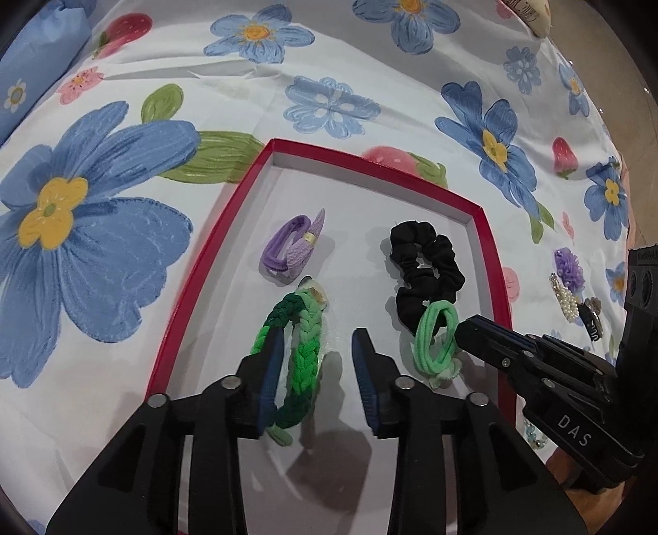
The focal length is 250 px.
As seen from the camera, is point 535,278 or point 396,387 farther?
point 535,278

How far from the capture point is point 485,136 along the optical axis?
1.079 feet

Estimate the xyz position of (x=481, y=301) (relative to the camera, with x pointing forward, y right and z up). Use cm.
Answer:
(18.2, 14.0, -2.6)

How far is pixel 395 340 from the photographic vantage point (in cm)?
15.6

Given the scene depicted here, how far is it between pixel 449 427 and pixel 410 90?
0.406 meters

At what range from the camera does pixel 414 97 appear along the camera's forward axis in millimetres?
293

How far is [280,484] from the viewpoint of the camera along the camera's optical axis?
98 millimetres

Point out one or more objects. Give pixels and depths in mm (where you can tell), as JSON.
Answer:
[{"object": "red-rimmed tray", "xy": [206, 264], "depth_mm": 135}, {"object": "dark clip", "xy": [592, 317]}, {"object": "black scrunchie", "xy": [428, 272], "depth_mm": 162}, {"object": "purple flower clip", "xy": [570, 268]}, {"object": "pearl clip", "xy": [566, 301]}, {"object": "purple bow hair tie", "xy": [290, 247]}]

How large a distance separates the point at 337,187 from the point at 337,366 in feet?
0.477

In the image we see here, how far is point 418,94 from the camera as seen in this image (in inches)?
11.63

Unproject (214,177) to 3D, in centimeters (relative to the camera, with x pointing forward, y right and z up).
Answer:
(17.6, -7.9, 7.2)

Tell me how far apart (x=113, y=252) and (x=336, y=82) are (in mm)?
305

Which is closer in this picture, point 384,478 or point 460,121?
point 384,478

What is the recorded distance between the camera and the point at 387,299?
170 millimetres

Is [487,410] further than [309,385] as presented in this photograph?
No

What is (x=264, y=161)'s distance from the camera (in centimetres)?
19.4

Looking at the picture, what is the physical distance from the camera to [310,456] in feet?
0.362

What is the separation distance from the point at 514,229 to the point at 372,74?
28.5cm
